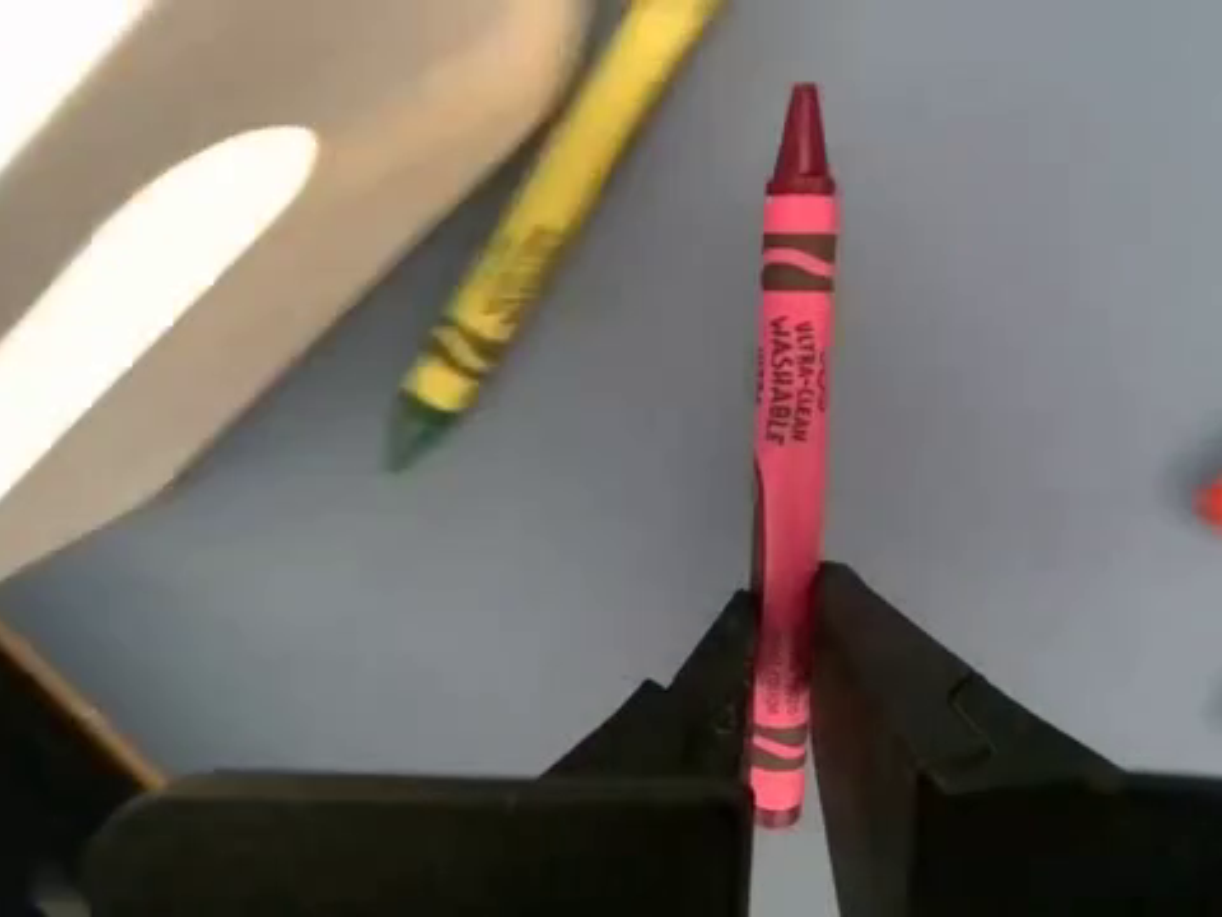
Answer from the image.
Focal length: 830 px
Query: So how long's the red crayon @ (790,383)?
Result: Probably 3.3 inches.
Query: Q: distance between the yellow crayon @ (512,255) and the red crayon @ (790,383)?
Result: Straight line: 1.7 inches.
